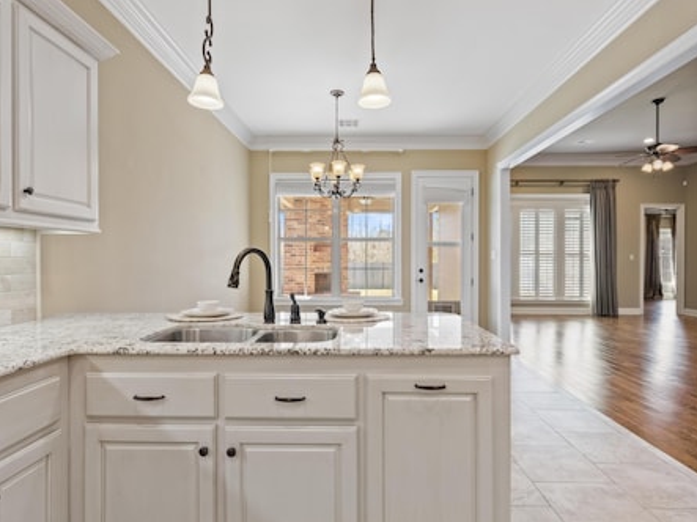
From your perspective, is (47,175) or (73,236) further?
(73,236)

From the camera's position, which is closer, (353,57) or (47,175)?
(47,175)

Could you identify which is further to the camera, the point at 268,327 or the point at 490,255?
the point at 490,255

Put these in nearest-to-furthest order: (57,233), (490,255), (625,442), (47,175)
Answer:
1. (47,175)
2. (57,233)
3. (625,442)
4. (490,255)

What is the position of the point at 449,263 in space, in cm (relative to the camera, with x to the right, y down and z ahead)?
(137, 3, 636)

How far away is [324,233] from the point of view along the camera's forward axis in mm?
6453

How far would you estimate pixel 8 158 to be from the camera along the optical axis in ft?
5.24

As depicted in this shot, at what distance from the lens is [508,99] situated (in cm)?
478

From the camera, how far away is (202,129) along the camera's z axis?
4285 millimetres

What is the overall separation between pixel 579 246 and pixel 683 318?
2156mm

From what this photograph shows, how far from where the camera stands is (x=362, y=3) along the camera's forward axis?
2.95m

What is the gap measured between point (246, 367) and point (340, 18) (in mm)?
2529

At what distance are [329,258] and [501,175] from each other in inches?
97.6

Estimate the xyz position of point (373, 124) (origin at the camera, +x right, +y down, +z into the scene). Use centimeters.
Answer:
(30, -165, 564)

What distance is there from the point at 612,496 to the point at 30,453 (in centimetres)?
256

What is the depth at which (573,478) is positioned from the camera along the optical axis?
256 centimetres

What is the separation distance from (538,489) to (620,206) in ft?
26.6

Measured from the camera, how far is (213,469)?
1.58 meters

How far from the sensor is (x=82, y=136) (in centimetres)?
203

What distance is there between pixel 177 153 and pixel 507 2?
259 centimetres

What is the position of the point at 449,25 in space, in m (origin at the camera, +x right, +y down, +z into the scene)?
(0.70, -1.64, 3.24)

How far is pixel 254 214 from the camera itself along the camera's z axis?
6.30 metres

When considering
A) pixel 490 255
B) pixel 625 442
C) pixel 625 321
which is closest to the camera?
pixel 625 442
